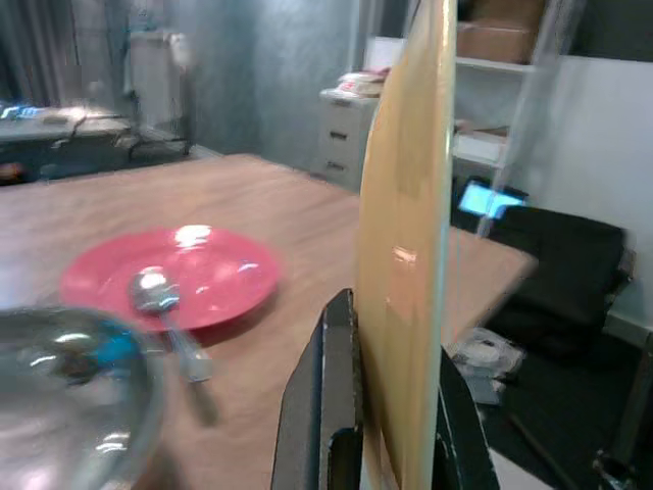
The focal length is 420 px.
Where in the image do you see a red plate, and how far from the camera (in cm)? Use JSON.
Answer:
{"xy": [172, 276], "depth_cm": 42.5}

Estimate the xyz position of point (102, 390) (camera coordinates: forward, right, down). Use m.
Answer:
(0.235, -0.132, 0.086)

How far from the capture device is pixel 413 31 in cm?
7.8

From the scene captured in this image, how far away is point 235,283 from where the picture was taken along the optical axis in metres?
0.418

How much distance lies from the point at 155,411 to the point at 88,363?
0.214 feet

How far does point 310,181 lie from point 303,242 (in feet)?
1.017

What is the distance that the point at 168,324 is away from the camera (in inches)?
13.76

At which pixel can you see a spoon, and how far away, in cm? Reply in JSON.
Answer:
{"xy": [165, 317], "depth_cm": 35.6}

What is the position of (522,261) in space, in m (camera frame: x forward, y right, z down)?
(0.565, 0.262, 0.027)

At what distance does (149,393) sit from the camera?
21.6cm

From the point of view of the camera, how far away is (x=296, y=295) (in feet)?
1.379

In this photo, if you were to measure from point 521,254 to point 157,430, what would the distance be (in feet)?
1.756

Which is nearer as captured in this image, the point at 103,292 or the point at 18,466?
the point at 18,466

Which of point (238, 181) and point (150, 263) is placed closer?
point (150, 263)

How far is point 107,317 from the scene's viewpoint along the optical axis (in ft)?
0.793

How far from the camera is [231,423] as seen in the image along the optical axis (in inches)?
10.70

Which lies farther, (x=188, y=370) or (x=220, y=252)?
(x=220, y=252)

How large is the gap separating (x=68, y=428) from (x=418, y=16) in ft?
0.879

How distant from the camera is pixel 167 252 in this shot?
46.6 cm
